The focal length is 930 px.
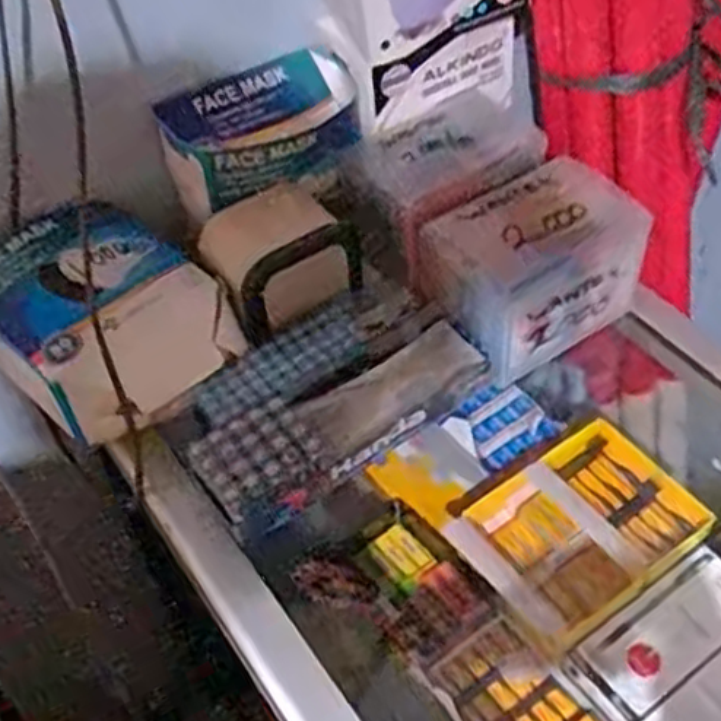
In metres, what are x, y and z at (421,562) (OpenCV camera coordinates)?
(0.052, 0.173, 0.790)

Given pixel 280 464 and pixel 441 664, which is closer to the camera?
pixel 280 464

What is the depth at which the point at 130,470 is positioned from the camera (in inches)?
23.21

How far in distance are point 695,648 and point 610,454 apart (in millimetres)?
169

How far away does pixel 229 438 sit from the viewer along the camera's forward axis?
0.54 metres

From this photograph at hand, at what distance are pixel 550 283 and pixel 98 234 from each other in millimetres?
290

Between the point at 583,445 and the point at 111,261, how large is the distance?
412 millimetres

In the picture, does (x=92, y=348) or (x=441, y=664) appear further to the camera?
(x=441, y=664)

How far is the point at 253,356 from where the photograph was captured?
0.59 metres

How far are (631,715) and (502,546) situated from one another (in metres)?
0.15

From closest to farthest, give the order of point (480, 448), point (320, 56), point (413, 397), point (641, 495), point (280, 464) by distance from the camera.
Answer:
1. point (280, 464)
2. point (413, 397)
3. point (320, 56)
4. point (641, 495)
5. point (480, 448)

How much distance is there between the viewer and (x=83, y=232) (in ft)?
1.96

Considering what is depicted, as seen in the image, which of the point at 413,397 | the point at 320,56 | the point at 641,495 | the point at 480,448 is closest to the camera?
the point at 413,397

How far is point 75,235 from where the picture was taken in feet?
1.96

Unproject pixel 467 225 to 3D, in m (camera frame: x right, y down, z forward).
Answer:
(0.070, -0.088, 0.601)

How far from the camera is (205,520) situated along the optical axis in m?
0.57

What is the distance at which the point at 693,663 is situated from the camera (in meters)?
0.67

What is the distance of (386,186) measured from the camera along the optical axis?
621mm

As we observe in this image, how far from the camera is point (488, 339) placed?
0.59m

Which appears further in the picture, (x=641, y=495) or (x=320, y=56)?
(x=641, y=495)

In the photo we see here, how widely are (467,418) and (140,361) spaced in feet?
1.16

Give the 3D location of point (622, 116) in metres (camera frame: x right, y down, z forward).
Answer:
(0.191, -0.178, 0.670)

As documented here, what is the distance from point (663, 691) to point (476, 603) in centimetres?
15.2
